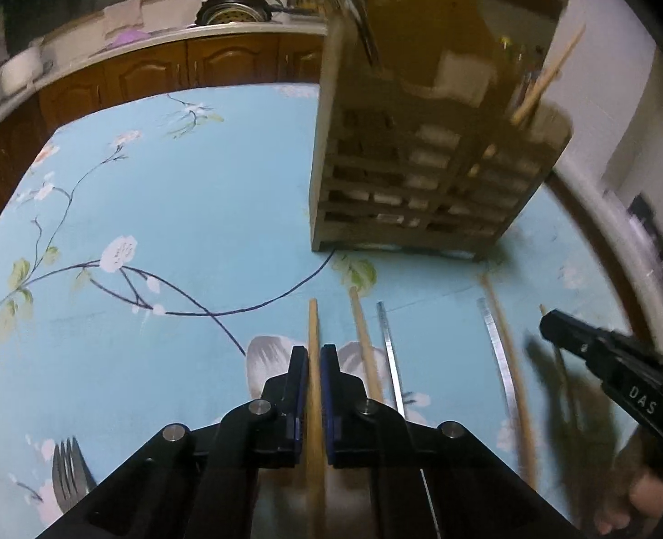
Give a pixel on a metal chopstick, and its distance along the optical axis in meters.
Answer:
(390, 347), 0.150 meters

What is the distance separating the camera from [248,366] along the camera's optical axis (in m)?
0.129

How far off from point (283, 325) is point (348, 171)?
87 millimetres

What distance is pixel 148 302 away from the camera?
5.34 inches

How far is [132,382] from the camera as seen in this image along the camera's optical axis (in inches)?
4.25

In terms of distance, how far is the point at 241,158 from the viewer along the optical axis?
0.225m

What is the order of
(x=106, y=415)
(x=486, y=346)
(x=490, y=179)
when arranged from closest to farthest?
(x=106, y=415) → (x=490, y=179) → (x=486, y=346)

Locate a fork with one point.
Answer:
[67, 470]

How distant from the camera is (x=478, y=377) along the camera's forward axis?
0.147m

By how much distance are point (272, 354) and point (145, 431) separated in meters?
0.079

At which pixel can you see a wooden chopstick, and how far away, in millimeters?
(312, 321), 149 millimeters

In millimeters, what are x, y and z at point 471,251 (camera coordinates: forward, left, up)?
(198, -108, 15)

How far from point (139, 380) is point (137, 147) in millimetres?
242

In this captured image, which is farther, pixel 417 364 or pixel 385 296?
pixel 385 296

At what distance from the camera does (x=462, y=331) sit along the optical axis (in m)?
0.165

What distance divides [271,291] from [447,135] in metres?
0.126

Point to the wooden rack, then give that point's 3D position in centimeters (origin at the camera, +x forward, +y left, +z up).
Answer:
[419,198], at (15.1, -5.1, 4.1)

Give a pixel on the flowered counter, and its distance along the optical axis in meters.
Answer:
(151, 203), 0.179 meters

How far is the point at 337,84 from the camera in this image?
0.096m

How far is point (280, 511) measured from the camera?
0.296 ft

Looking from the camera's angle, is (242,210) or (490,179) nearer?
(490,179)

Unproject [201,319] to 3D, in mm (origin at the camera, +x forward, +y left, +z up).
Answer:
(138, 70, -27)
